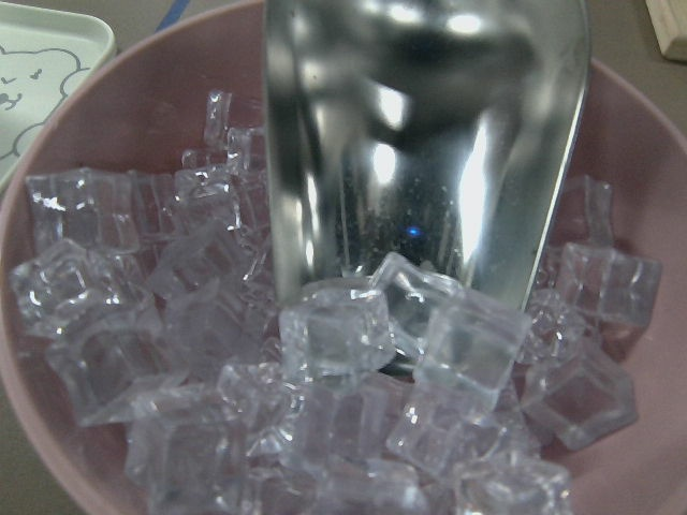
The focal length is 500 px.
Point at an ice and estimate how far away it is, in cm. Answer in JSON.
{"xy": [612, 284], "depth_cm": 16.3}
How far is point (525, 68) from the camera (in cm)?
15.1
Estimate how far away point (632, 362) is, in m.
0.156
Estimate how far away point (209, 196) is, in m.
0.172
